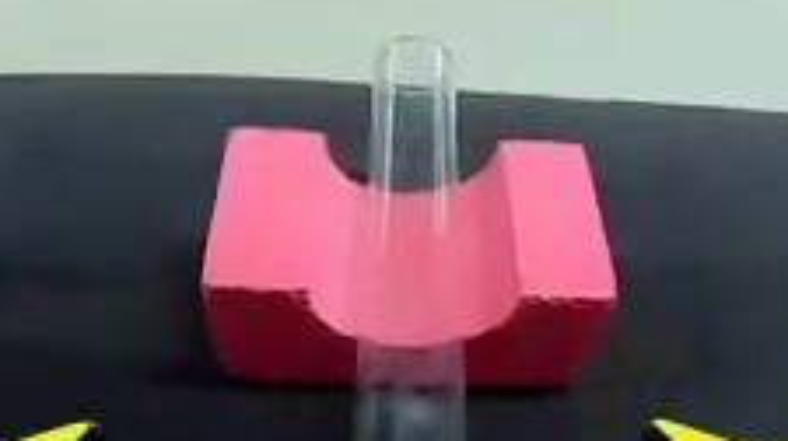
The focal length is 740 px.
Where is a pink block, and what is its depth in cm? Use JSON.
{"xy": [516, 285], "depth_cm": 14.0}
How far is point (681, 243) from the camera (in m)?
0.199
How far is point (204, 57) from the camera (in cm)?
162.8
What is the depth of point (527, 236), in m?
0.146
